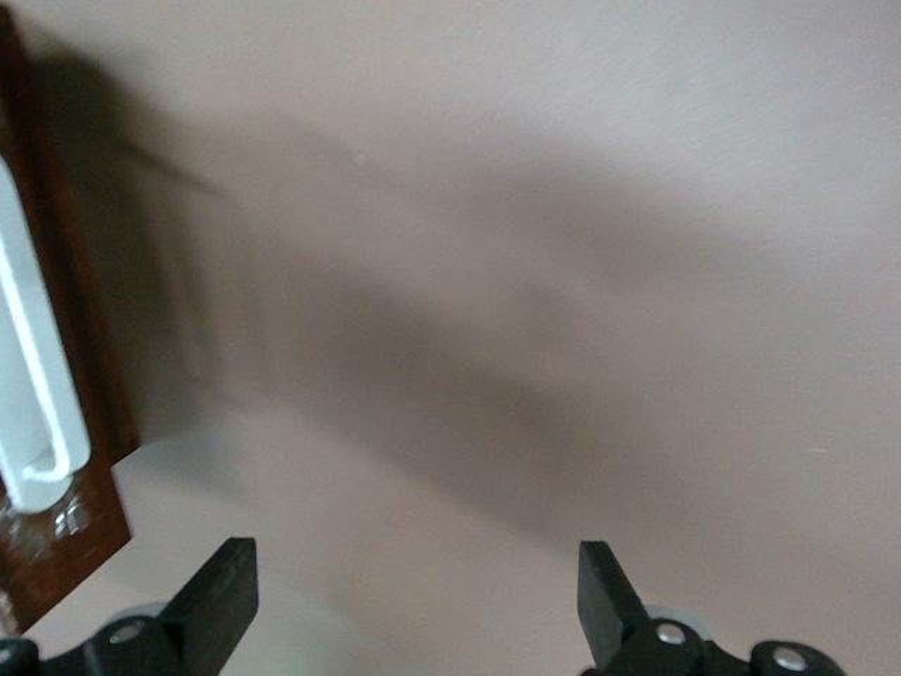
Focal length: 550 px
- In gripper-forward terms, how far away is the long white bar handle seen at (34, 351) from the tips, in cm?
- 11.6cm
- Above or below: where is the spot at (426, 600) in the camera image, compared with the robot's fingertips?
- below
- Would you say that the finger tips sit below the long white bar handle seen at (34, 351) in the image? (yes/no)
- yes
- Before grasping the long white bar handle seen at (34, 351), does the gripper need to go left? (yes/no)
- yes
